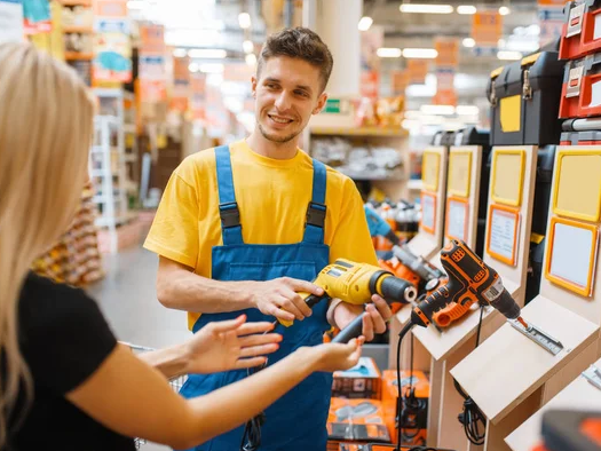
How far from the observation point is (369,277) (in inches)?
57.5

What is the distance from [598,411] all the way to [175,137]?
609 inches

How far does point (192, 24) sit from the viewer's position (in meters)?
13.8

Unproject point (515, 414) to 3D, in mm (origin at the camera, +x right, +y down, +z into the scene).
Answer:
(770, 678, 1857)

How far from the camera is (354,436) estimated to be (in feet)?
8.42

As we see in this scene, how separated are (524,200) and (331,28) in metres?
2.33

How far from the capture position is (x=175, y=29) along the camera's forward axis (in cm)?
1413

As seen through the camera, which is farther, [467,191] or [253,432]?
[467,191]

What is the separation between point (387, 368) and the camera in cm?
346

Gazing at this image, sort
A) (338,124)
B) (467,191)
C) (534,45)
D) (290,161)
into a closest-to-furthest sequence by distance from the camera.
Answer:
(290,161) → (467,191) → (338,124) → (534,45)

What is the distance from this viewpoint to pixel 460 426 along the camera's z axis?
2303 millimetres

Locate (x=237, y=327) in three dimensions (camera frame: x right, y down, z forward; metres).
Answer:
(-0.16, 0.25, 1.28)

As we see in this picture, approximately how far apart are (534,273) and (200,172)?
1359mm

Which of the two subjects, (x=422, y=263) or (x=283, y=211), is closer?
(x=283, y=211)

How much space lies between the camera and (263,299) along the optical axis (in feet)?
4.90

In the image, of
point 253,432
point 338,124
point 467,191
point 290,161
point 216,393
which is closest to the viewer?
point 216,393

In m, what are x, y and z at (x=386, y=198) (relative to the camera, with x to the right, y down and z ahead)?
(0.82, -0.26, 4.93)

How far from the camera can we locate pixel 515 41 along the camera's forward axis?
1390 cm

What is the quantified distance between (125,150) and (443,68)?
685 centimetres

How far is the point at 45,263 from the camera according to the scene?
5912 millimetres

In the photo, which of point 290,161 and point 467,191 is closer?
point 290,161

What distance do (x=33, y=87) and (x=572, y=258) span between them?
1539 millimetres

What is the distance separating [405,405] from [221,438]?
132 centimetres
